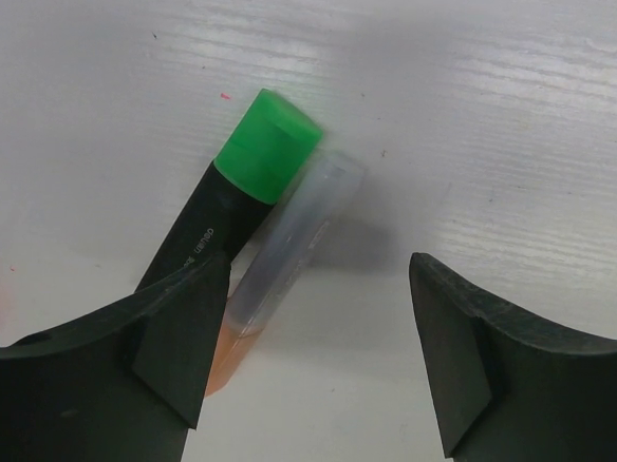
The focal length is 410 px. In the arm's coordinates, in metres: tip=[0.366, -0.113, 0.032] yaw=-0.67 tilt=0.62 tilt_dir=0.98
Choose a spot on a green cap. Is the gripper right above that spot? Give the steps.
Green cap: pixel (274, 139)
Spot straight below the gripper: (322, 245)
Gap right in the picture ≈ -0.014 m
Gap up in the picture ≈ 0.042 m
Picture right, in the arm's axes = (cos(yaw), sin(yaw)) = (cos(-0.67), sin(-0.67)) = (0.784, -0.621)
Picture up, in the arm's axes = (-sin(yaw), cos(yaw)) = (0.621, 0.784)
Move = gap right × picture right + gap up × picture up = -0.014 × (0.784, -0.621) + 0.042 × (0.621, 0.784) = (0.015, 0.042) m
Goal = tip + move = (0.366, -0.113) + (0.015, 0.042) = (0.381, -0.071) m
Distance to move = √(0.015² + 0.042²) = 0.045 m
Lined up (within 0.02 m)? 0.045 ≥ 0.02, so no
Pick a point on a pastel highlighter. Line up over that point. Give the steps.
Pastel highlighter: pixel (333, 181)
Spot straight below the gripper: (322, 245)
Gap right in the picture ≈ 0.005 m
Gap up in the picture ≈ 0.027 m
Picture right, in the arm's axes = (cos(yaw), sin(yaw)) = (cos(-0.67), sin(-0.67)) = (0.784, -0.621)
Picture up, in the arm's axes = (-sin(yaw), cos(yaw)) = (0.621, 0.784)
Move = gap right × picture right + gap up × picture up = 0.005 × (0.784, -0.621) + 0.027 × (0.621, 0.784) = (0.021, 0.018) m
Goal = tip + move = (0.366, -0.113) + (0.021, 0.018) = (0.387, -0.095) m
Distance to move = √(0.021² + 0.018²) = 0.028 m
Lined up already (within 0.02 m)? 0.028 ≥ 0.02, so no
